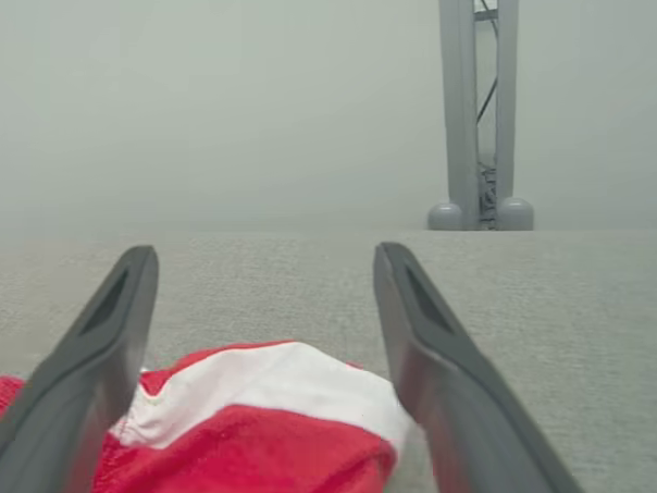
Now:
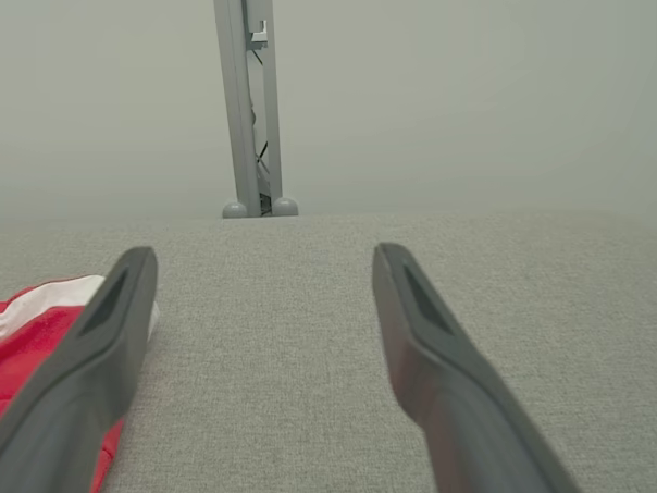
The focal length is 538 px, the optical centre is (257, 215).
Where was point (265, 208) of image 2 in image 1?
[486, 213]
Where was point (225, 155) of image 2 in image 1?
[437, 143]
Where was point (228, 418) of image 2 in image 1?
out of view
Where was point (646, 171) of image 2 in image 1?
out of view
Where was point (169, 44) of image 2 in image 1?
[370, 1]
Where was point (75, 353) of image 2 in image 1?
on the gripper
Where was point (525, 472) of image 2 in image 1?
on the gripper
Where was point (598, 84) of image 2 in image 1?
out of view
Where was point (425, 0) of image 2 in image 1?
out of view
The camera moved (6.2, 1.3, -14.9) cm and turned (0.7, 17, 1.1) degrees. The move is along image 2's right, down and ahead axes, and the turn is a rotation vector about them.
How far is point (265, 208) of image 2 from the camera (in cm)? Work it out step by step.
Match in image 1: (486, 213)
Lens distortion: small
With the camera's turn undone = (486, 213) rotated by (-0.7, -17, -1.1) degrees = (314, 217)
Disparity in x = 314 - 265 = 49 px
Pixels from centre = 314 - 257 = 57 px
Depth = (focal length * move right - pixels from centre * move ahead) / disparity = (538 * 6.2 - 57 * (-14.9)) / 49 = (3335.6 - (-849.3)) / 49 = 4184.9 / 49 = 85.4 cm
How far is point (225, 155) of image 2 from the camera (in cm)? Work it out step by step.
Match in image 1: (437, 143)
Lens distortion: small
With the camera's turn undone = (437, 143) rotated by (-0.7, -17, -1.1) degrees = (270, 151)
Disparity in x = 270 - 225 = 45 px
Pixels from centre = 270 - 257 = 13 px
Depth = (focal length * move right - pixels from centre * move ahead) / disparity = (538 * 6.2 - 13 * (-14.9)) / 45 = (3335.6 - (-193.7)) / 45 = 3529.3 / 45 = 78.4 cm
